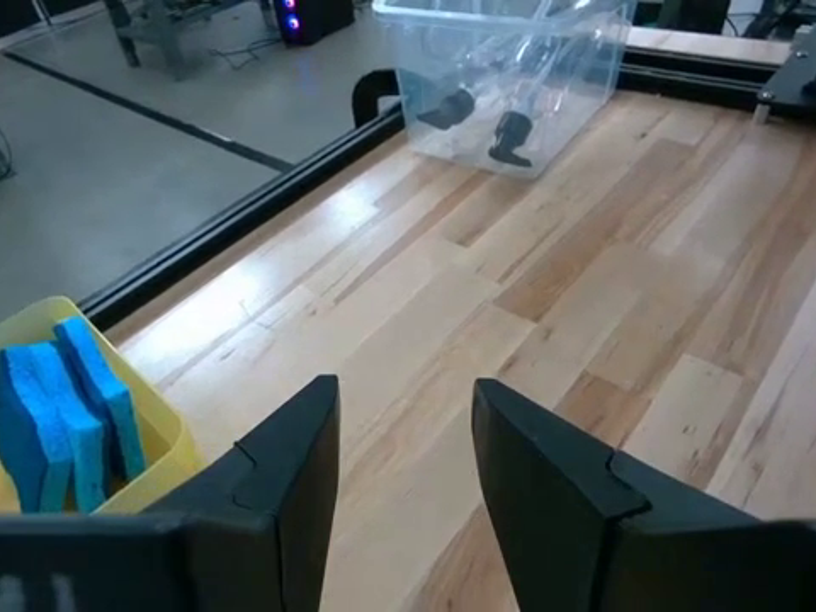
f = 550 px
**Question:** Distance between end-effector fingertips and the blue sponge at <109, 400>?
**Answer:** 9.5 inches

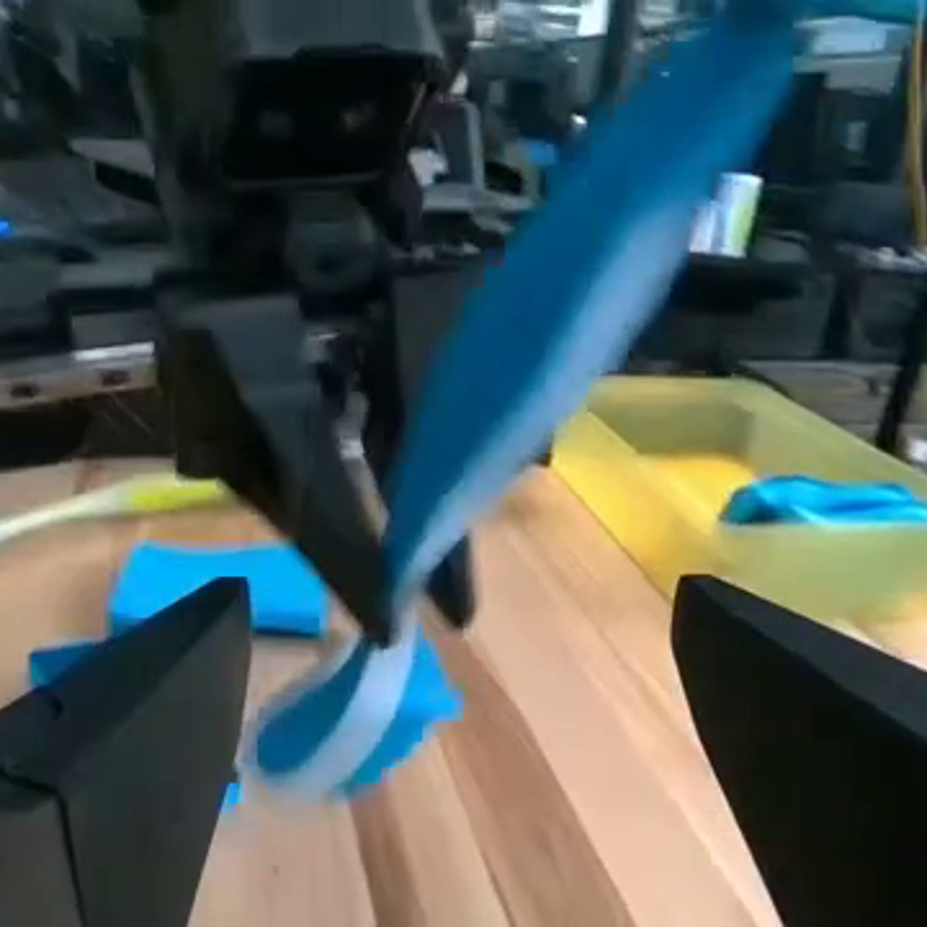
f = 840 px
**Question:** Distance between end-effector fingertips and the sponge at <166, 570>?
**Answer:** 13.9 inches

